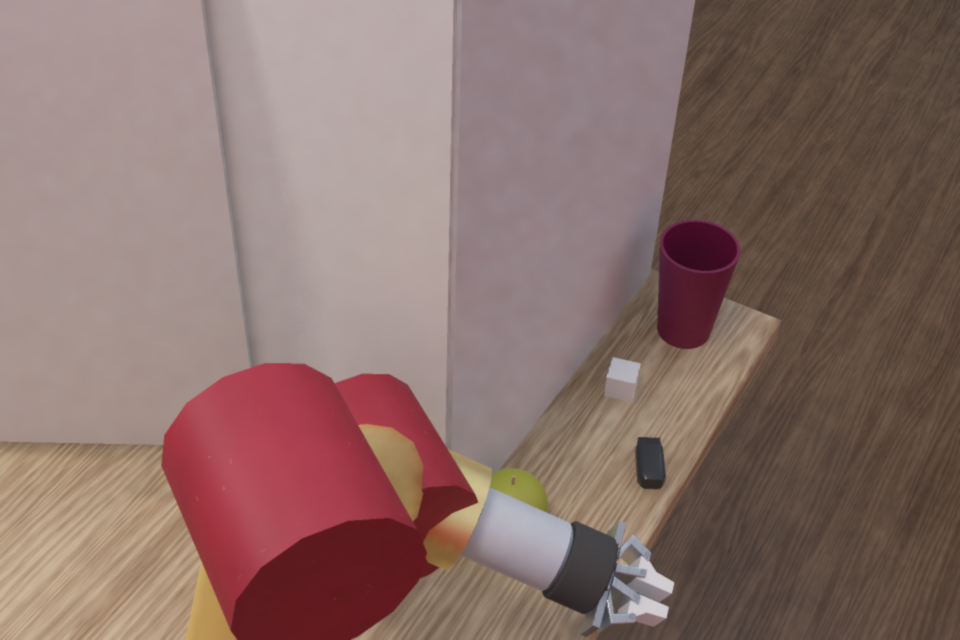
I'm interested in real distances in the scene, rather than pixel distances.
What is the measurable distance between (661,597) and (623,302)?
0.428 metres

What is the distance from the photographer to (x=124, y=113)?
956 millimetres

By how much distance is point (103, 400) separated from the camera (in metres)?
1.174

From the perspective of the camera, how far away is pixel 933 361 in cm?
262.0

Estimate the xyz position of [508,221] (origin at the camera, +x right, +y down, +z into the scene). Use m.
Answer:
(0.021, -0.073, 0.991)

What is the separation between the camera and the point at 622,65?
107.5cm

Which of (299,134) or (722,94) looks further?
(722,94)

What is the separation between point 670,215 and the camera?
114.66 inches

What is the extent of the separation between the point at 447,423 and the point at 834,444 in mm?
1567

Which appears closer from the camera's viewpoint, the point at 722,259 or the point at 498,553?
the point at 498,553

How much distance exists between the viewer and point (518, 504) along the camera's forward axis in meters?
0.965

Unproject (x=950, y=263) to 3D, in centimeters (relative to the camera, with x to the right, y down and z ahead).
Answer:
(100.1, -12.0, 282.8)

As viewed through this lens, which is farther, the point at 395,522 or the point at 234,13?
the point at 234,13

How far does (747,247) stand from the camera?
2845 millimetres

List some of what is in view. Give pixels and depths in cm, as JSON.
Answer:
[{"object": "block", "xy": [622, 379], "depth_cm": 125.8}, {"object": "plug", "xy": [650, 463], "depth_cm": 119.8}]

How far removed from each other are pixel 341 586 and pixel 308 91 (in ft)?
1.222

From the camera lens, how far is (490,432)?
114.8cm

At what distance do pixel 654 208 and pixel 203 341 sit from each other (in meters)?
0.471
